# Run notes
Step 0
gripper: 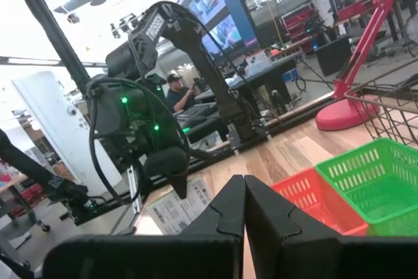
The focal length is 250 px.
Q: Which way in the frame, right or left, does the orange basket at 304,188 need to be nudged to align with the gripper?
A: left
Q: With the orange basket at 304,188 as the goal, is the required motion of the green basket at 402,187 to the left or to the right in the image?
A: left
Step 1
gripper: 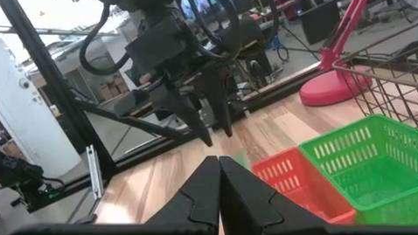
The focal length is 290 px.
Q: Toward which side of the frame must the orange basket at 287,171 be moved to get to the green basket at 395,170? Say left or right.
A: right
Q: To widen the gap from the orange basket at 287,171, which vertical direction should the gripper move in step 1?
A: up
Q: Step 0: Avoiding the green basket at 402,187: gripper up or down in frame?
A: up
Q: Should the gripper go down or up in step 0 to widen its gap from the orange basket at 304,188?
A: up
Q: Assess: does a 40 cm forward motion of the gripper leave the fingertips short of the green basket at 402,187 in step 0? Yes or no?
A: No
